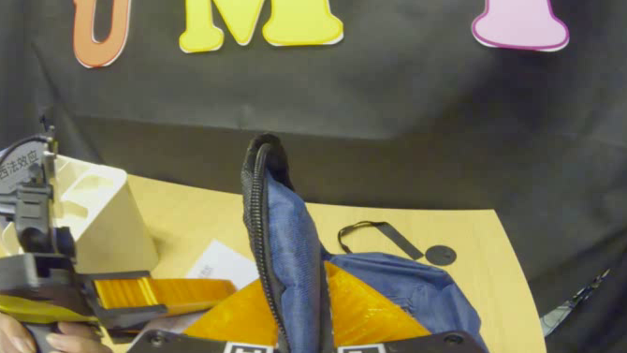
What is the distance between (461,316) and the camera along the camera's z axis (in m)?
0.285

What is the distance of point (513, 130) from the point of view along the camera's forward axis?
0.427 meters

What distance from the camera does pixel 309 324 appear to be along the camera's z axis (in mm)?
90

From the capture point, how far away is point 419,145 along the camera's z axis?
49.7 cm

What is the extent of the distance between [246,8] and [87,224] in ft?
1.600

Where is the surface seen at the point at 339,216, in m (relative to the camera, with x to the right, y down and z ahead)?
(0.052, 0.093, 0.597)

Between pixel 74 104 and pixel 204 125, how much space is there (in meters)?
0.551

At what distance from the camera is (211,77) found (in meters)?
0.547

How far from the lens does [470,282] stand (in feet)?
1.337

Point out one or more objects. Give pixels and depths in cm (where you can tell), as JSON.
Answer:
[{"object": "bookshelf", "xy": [107, 220], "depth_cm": 33.4}, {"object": "white book", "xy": [219, 258]}]

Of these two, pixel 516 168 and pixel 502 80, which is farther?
pixel 516 168

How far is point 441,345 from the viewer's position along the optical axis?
0.066m

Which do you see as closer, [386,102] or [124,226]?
[124,226]

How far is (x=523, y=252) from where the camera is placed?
1.763 ft

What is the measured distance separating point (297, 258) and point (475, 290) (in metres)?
0.421

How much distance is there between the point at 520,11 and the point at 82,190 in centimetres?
74.3

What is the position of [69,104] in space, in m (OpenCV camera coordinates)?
(-0.802, -0.228, 0.702)
